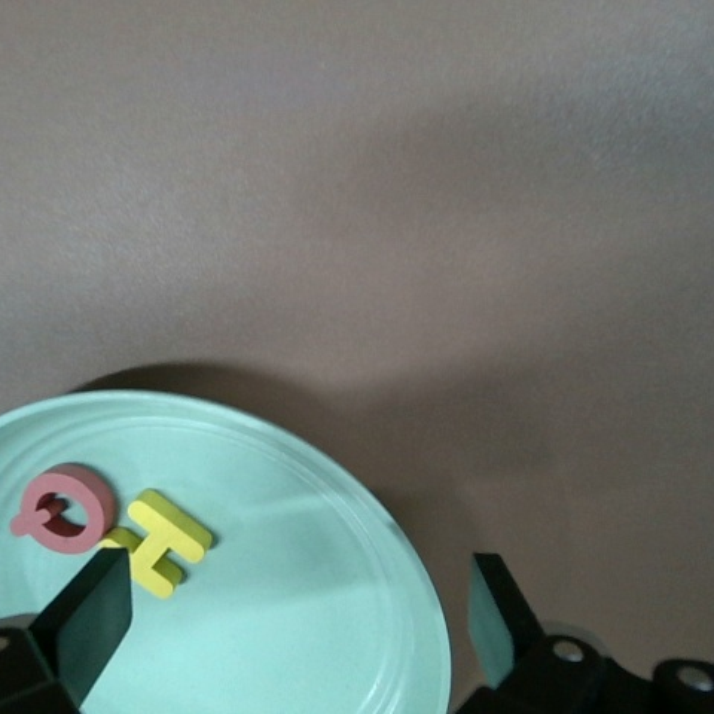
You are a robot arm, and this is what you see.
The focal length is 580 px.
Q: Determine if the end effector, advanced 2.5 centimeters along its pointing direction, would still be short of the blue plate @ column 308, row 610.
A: Yep.
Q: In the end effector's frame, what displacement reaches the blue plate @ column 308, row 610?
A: Left by 0.1 centimeters, down by 3.3 centimeters, forward by 4.6 centimeters.
